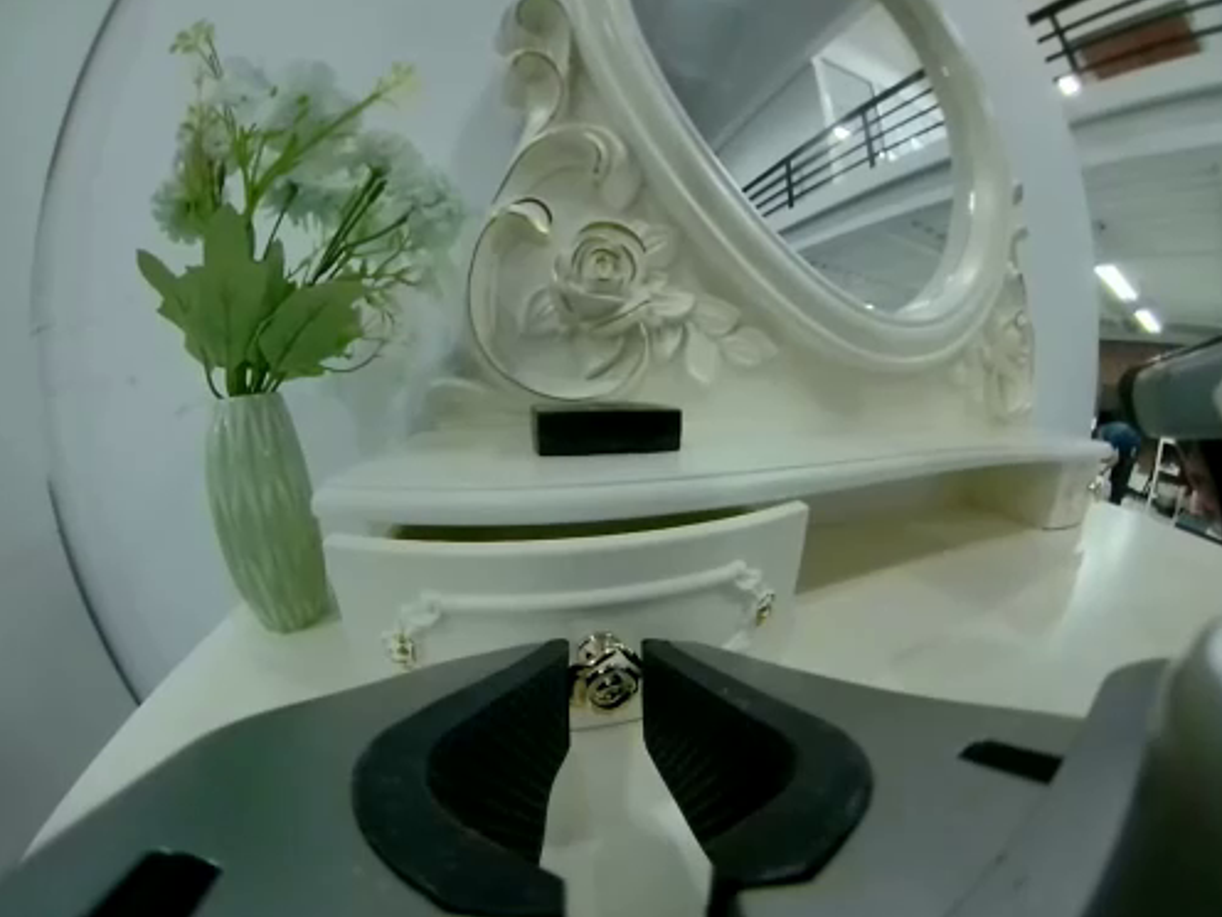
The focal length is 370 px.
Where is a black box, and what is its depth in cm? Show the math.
Position in the image: (609, 432)
Edges: (533, 433), (680, 427)
Size in pixels = sqrt((680 - 533)^2 + (433 - 427)^2) = 147 px
Physical size ≈ 6.0 cm
Depth = focal length * physical size / size in pixels = 370 * 6.0 / 147 = 15.1 cm
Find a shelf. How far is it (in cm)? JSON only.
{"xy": [883, 476], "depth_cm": 14.3}
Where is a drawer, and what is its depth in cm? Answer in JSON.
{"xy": [562, 578], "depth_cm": 10.2}
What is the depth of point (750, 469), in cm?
12.5
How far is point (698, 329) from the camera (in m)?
0.232
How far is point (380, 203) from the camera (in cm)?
13.8
